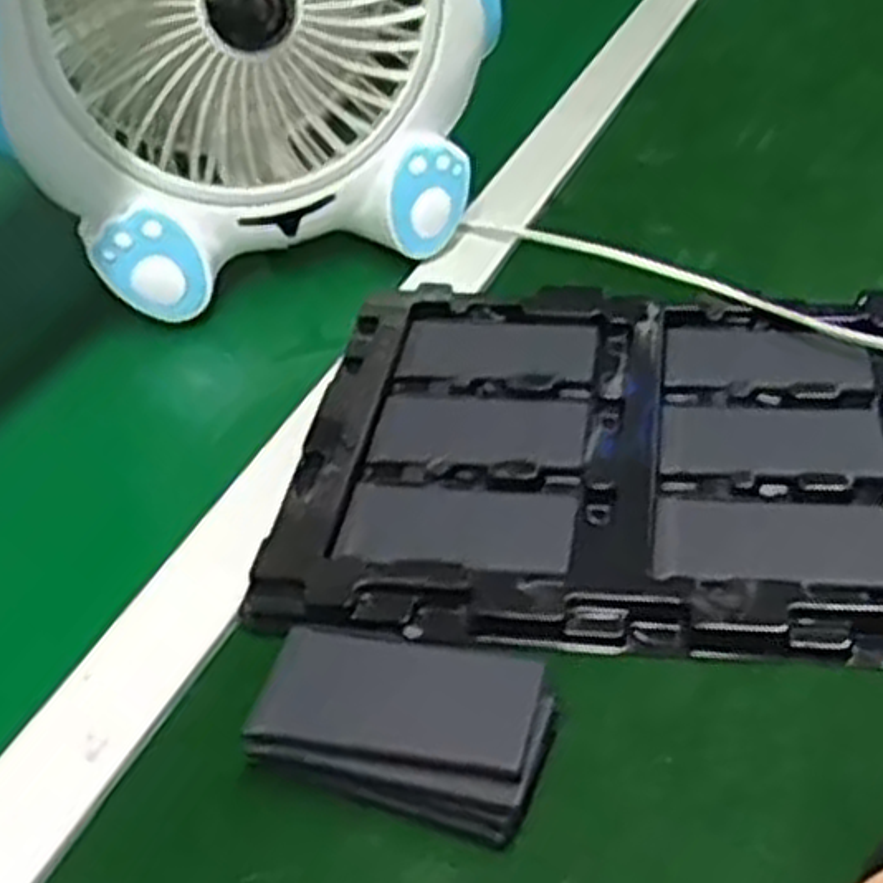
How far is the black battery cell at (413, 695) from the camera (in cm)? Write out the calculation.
Opposite edges: (267, 679), (534, 721)
Actual size ≈ 8.5 cm
Size in the image = √((534 − 267)² + (721 − 679)²) = 270 px
Focal length ≈ 1190 px
Depth = focal length × actual size / size in the image = 1190 × 8.5 / 270 = 37.5 cm
